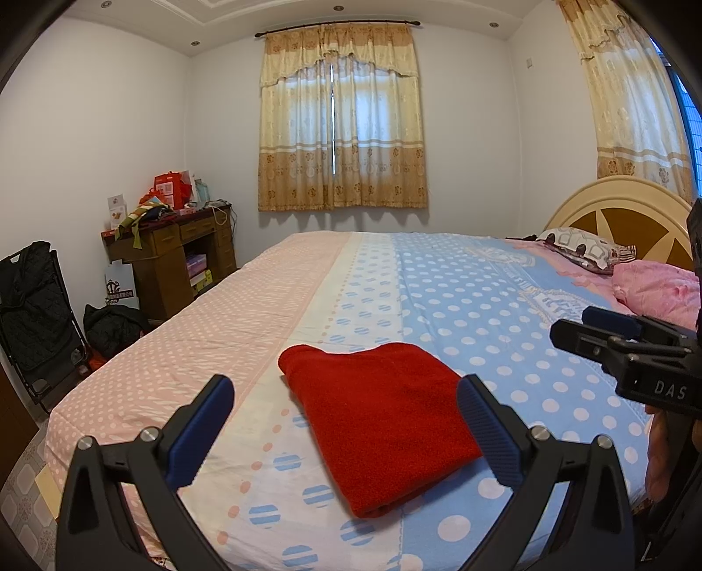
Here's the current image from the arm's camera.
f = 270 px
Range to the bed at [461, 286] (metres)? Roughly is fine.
0.7 m.

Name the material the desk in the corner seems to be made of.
Brown wood

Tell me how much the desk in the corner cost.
I can't tell what the desk cost from a photo.

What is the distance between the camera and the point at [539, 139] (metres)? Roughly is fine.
1.5 m.

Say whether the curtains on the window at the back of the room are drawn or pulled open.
They are drawn almost fully closed, with a narrow gap in the middle.

